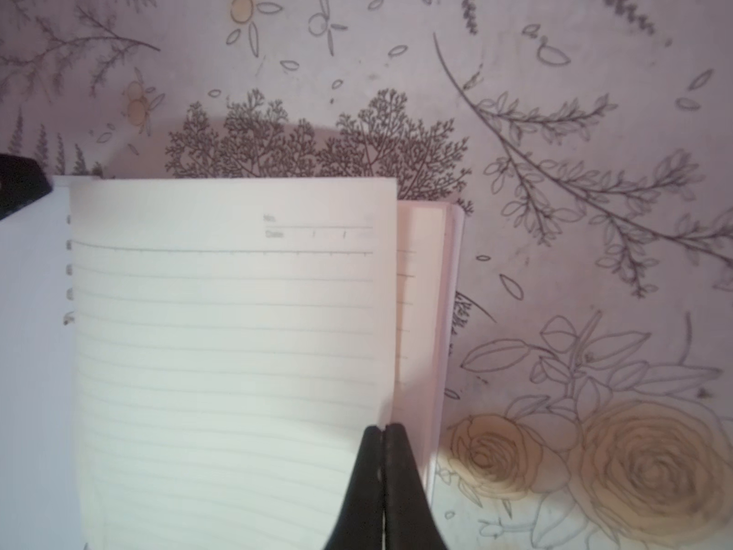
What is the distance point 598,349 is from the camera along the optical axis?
8.4 cm

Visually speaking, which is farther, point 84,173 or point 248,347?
point 84,173

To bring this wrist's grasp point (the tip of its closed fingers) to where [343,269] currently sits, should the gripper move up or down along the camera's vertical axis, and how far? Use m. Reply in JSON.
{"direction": "up", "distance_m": 0.051}

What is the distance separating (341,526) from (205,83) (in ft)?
0.462

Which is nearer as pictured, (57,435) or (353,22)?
(353,22)

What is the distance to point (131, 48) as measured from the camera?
131mm

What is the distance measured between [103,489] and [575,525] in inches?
7.60

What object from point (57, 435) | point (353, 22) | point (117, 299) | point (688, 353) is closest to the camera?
point (688, 353)

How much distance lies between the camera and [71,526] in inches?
6.37

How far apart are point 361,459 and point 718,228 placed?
0.105m

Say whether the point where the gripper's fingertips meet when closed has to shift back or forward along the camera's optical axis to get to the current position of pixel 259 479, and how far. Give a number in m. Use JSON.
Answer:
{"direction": "forward", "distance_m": 0.025}

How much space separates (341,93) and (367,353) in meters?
0.082

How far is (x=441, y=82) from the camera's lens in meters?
0.091

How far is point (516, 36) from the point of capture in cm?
8.3

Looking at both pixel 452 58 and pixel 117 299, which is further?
pixel 117 299

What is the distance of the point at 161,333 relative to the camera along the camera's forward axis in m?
0.127

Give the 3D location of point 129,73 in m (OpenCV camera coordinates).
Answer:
(-0.099, -0.079, 0.133)

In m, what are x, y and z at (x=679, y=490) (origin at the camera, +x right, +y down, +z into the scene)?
(0.086, 0.055, 0.081)

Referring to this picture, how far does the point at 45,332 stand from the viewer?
156 mm

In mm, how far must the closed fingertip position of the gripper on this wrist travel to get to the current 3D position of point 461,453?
27

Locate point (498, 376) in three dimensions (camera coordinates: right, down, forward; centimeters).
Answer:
(4.1, 2.9, 9.4)

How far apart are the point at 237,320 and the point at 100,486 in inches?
4.36

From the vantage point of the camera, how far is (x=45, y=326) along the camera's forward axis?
156 mm

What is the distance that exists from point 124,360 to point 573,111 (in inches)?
7.17

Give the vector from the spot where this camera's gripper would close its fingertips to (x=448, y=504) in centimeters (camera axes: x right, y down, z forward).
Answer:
(2.2, 2.3, 0.8)

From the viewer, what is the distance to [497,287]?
0.301ft

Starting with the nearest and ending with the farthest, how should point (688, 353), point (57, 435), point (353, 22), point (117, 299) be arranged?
point (688, 353) → point (353, 22) → point (117, 299) → point (57, 435)
